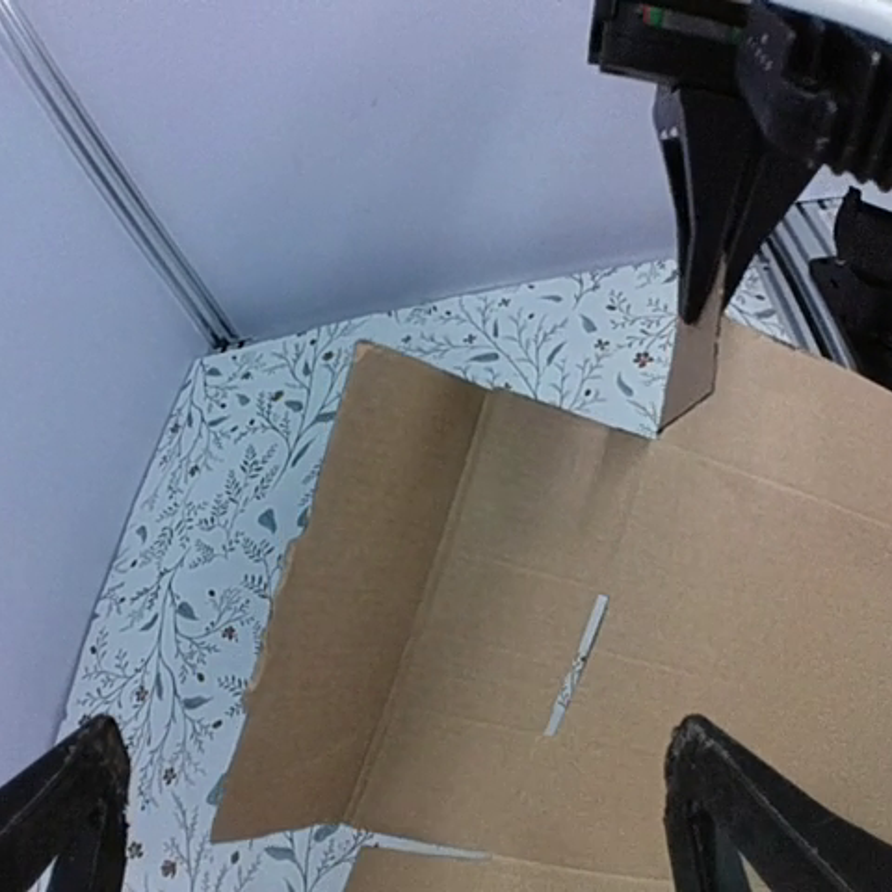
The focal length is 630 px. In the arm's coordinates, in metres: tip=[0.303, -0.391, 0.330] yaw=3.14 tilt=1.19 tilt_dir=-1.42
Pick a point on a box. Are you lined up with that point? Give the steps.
Box: at (787, 552)
Spot straight below the gripper: (546, 838)
Offset right in the picture: about 0.113 m
Offset up in the picture: about 0.087 m
Picture right, in the arm's axes = (cos(yaw), sin(yaw)) = (cos(3.14), sin(3.14)) = (-1.000, 0.002)
Picture up, in the arm's axes = (-sin(yaw), cos(yaw)) = (-0.002, -1.000)
Move = offset right * picture right + offset up * picture up = 0.113 * (-1.000, 0.002) + 0.087 * (-0.002, -1.000) = (-0.113, -0.087) m
Goal = tip + move = (0.303, -0.391) + (-0.113, -0.087) = (0.190, -0.478) m
Length of the move = sqrt((-0.113)^2 + (-0.087)^2) = 0.143 m
Lined up (within 0.02 m)? 0.143 >= 0.02, so no
